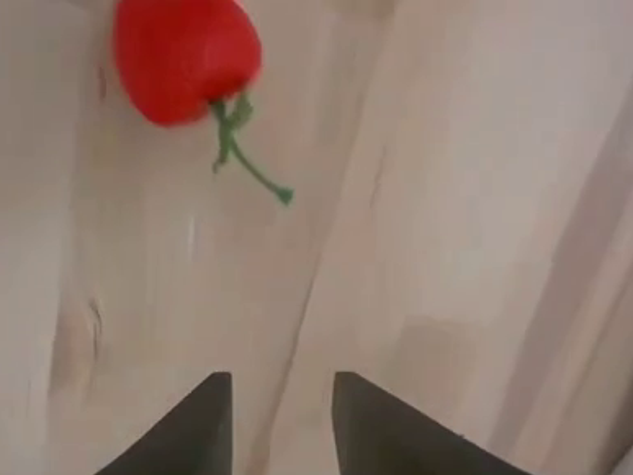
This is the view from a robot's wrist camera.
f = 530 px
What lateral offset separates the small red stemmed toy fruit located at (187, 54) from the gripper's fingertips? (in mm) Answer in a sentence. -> The left/right displacement of the small red stemmed toy fruit located at (187, 54) relative to the tool tip is 25mm to the left.
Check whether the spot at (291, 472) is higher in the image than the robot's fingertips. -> No.
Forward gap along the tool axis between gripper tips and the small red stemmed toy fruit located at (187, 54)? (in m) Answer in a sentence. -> The approach depth from the fingertips to the small red stemmed toy fruit located at (187, 54) is about 0.058m.
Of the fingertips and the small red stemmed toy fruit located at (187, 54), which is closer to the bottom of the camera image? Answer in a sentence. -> The fingertips are closer to the bottom edge than the small red stemmed toy fruit located at (187, 54).
